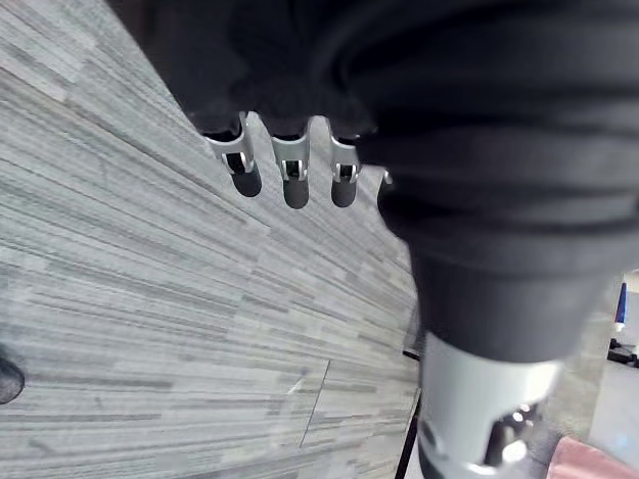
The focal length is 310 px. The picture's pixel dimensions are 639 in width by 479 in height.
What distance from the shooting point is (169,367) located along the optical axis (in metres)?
0.651

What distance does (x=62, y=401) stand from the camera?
0.523 metres

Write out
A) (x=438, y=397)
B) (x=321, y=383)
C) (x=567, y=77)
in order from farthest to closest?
1. (x=321, y=383)
2. (x=438, y=397)
3. (x=567, y=77)

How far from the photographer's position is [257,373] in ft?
2.705

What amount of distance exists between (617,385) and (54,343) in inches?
75.96

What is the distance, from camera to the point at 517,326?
6.3 centimetres

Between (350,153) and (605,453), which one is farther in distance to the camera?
(605,453)

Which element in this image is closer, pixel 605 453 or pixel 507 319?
pixel 507 319

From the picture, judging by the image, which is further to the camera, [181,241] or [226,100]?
[181,241]

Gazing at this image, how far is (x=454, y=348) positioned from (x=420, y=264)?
0.075 ft

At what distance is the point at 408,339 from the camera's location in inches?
59.05

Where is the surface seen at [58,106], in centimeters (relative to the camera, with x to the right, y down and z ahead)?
(-39.4, -20.0, 48.3)

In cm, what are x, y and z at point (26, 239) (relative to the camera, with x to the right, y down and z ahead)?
(-43.8, 0.1, 47.0)

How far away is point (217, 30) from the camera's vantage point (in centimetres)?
6.5

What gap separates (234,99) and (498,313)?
0.084 m

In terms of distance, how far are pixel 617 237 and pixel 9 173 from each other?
641 millimetres

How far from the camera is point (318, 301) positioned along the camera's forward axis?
97.4 cm

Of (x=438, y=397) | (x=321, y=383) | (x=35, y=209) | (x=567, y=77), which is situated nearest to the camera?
(x=567, y=77)

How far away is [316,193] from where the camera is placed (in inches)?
35.78

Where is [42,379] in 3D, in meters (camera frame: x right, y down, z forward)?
(-0.450, 0.228, 0.501)

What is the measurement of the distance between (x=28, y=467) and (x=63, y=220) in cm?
41.1

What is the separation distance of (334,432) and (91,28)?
1.299 metres

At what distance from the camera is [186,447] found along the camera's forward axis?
698 millimetres
